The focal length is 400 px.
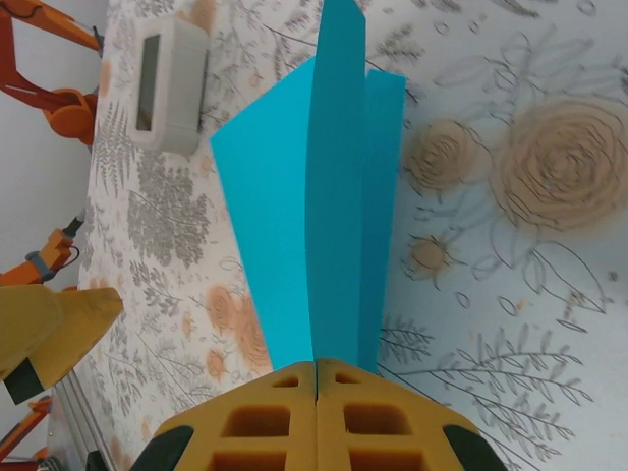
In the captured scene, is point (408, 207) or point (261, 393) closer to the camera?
point (261, 393)

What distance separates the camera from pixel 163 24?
0.262m

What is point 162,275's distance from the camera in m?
0.330

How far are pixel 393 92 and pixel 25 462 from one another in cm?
78.4

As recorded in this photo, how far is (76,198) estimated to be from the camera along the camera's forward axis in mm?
547

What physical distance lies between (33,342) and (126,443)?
1.026ft

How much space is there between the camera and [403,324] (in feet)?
0.535

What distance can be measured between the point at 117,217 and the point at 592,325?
16.14 inches

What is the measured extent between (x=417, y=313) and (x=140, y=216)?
0.289 m

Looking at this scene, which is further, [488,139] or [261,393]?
[488,139]

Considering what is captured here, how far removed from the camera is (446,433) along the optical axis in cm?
6.2

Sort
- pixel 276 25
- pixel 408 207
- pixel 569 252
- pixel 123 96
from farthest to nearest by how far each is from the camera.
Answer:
pixel 123 96
pixel 276 25
pixel 408 207
pixel 569 252

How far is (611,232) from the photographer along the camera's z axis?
0.113 meters

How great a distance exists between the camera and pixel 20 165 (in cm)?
49.3

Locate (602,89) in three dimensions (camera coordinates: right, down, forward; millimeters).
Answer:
(83, -42, 115)

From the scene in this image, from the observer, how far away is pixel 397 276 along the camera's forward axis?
165 millimetres

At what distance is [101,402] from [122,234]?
7.85 inches

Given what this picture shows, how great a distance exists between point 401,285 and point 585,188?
7.3cm

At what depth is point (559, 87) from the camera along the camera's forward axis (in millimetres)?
123

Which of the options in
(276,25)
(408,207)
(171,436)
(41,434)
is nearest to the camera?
(171,436)

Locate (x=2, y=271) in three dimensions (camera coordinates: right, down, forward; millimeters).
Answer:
(-404, 46, 516)

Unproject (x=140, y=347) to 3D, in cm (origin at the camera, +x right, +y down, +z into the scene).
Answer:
(-15.7, 10.2, 36.3)

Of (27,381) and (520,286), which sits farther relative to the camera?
(27,381)
